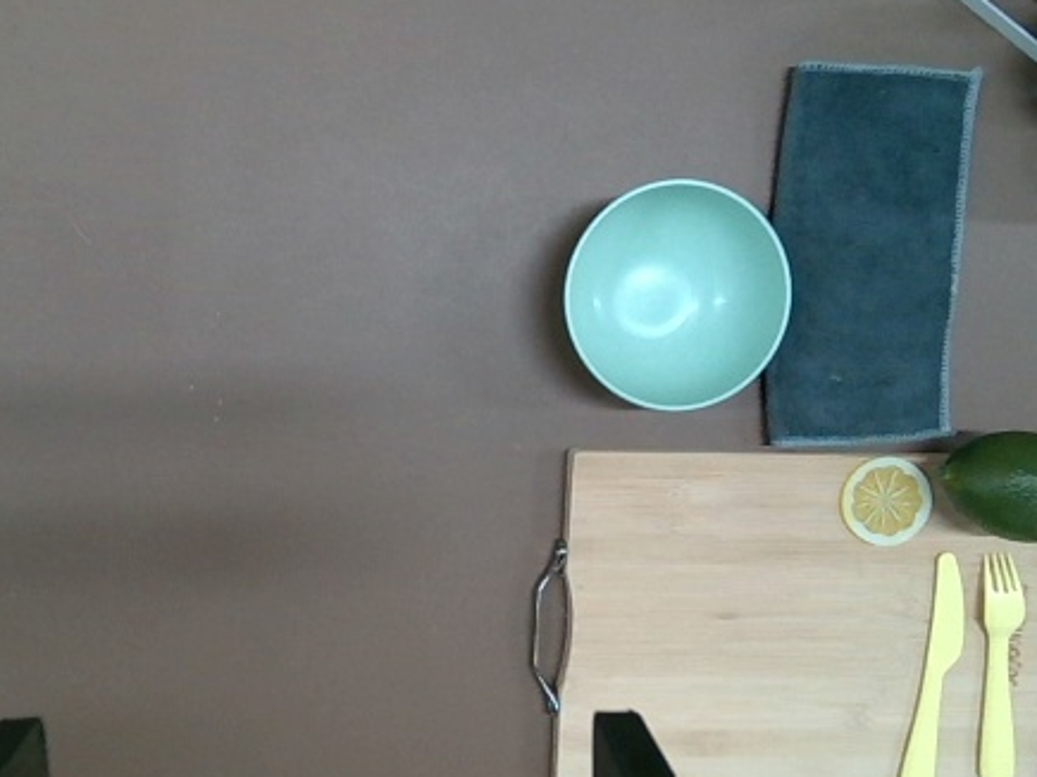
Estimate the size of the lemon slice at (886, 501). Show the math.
True size ≈ 5.9 cm
Endpoints: (840, 501), (930, 501)
Size in pixels = 930 − 840 = 90 px
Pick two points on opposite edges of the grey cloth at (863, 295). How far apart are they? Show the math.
True size ≈ 23.7 cm
Endpoints: (853, 443), (881, 67)
Size in pixels = √((881 − 853)² + (443 − 67)²) = 377 px
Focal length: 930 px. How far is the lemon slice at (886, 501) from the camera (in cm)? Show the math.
Distance from the camera = focal length × true size / size in pixels = 930 × 5.9 / 90 = 61.0 cm
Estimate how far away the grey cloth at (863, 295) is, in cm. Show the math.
Distance from the camera = focal length × true size / size in pixels = 930 × 23.7 / 377 = 58.5 cm
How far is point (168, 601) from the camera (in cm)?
59.3
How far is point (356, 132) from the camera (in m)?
0.57
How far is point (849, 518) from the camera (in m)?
0.59
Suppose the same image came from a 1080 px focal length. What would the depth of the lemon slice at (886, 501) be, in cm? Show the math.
Distance from the camera = focal length × true size / size in pixels = 1080 × 5.9 / 90 = 70.8 cm
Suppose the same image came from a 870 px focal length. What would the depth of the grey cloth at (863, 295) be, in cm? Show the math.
Distance from the camera = focal length × true size / size in pixels = 870 × 23.7 / 377 = 54.7 cm
